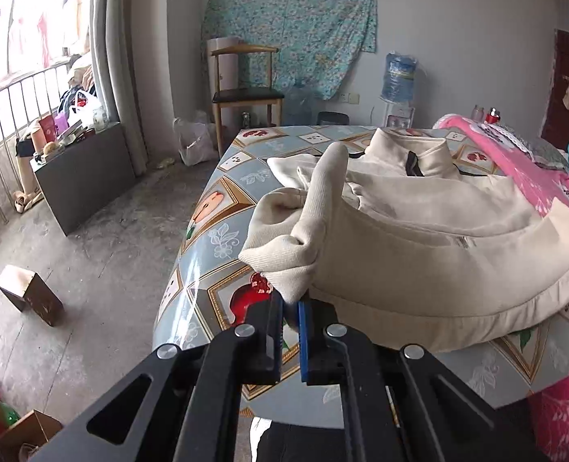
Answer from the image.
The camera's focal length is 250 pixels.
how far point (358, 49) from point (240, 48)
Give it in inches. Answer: Roughly 36.7 inches
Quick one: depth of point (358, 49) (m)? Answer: Roughly 1.510 metres
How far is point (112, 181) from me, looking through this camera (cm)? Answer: Roughly 113.9 centimetres
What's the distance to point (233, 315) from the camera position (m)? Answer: Roughly 0.220 metres
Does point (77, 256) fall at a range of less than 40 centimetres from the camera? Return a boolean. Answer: False
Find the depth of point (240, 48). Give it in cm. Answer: Roughly 126.8 centimetres
